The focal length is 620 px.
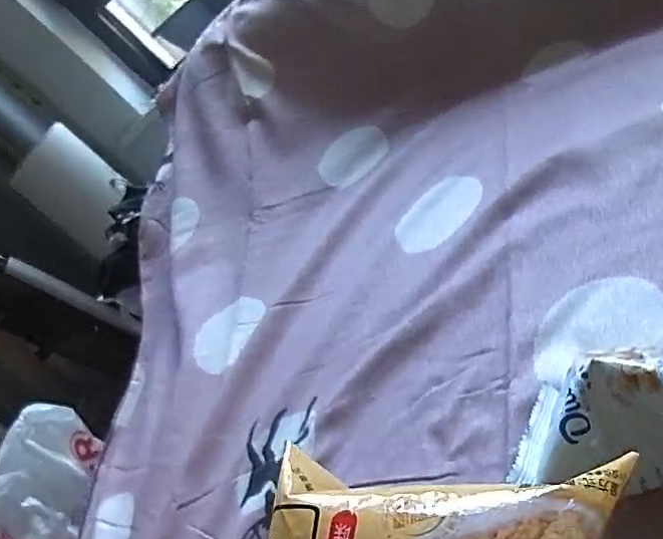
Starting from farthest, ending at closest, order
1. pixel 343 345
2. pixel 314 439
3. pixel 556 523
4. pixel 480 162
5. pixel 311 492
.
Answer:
pixel 480 162 → pixel 343 345 → pixel 314 439 → pixel 311 492 → pixel 556 523

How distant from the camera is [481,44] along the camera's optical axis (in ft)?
1.770

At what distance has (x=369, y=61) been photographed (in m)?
0.595

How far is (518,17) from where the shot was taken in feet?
1.697

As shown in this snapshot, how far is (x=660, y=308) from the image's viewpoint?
0.244m

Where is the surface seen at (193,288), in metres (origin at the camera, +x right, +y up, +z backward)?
(-0.125, -0.013, -0.554)

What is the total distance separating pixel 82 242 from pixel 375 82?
0.849 m

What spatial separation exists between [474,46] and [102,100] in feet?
3.416

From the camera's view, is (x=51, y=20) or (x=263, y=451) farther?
(x=51, y=20)

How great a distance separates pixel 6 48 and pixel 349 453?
135.4 centimetres

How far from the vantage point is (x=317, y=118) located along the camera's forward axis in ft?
2.008

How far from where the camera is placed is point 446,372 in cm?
30.8

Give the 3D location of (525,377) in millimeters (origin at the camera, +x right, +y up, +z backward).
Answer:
(87, -47, -266)

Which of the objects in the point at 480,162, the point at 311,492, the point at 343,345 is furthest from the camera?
the point at 480,162

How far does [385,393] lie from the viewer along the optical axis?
32.6cm

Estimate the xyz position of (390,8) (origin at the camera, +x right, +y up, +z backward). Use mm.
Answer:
(47, 260, -571)

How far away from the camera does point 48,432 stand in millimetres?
789

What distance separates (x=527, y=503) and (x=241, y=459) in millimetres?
291

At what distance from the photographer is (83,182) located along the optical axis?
116.6cm

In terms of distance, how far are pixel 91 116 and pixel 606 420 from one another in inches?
55.37

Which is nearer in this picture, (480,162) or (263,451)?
(263,451)

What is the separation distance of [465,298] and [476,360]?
48 millimetres
